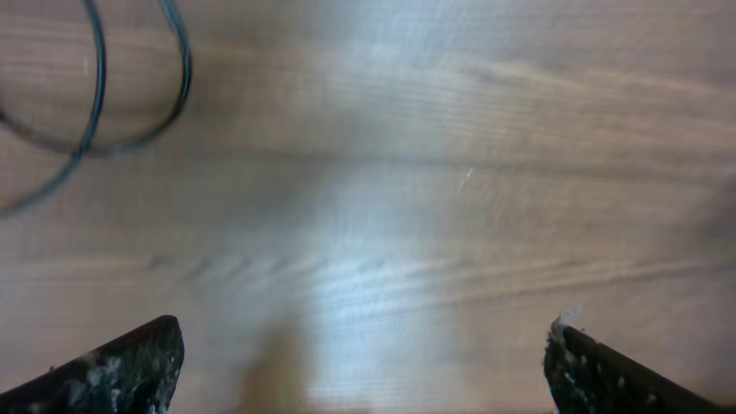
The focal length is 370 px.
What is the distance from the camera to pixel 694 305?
383 mm

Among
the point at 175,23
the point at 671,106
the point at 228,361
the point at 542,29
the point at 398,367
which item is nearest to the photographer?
the point at 175,23

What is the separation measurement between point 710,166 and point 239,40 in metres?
0.394

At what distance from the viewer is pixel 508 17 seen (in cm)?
25.4

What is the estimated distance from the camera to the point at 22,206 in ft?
0.867

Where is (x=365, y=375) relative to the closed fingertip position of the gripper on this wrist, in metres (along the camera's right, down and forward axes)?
(-0.003, 0.131, 0.272)

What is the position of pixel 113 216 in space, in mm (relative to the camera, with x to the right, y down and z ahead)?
(-190, 7, 275)

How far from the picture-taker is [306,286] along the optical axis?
31.9cm

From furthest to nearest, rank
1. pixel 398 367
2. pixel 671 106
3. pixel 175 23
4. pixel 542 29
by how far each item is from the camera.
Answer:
pixel 398 367, pixel 671 106, pixel 542 29, pixel 175 23

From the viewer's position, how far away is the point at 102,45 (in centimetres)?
23.2

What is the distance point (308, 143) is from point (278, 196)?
1.86 inches

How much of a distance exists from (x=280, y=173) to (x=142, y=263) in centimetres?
13.4

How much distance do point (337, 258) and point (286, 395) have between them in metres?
0.161

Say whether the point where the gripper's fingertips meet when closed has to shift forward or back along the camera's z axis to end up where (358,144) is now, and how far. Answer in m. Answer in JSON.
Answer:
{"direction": "forward", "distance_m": 0.181}

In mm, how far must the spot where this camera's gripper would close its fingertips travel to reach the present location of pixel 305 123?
199

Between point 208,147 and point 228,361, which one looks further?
point 228,361

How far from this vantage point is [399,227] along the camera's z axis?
307 mm

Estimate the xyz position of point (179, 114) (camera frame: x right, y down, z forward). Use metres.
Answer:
(-0.129, -0.064, 0.253)

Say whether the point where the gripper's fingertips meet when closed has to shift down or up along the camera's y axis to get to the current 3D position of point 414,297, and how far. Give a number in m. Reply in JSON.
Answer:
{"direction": "down", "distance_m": 0.047}

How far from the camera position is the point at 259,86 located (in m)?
0.252

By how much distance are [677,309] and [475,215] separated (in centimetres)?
26.3

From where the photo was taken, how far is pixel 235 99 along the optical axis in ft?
0.833

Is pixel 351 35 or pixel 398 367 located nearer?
pixel 351 35

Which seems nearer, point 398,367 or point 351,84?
point 351,84

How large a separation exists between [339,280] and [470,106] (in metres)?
0.175

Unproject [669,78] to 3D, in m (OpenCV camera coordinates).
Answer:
(0.232, -0.100, 0.285)

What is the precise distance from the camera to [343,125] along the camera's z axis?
270mm
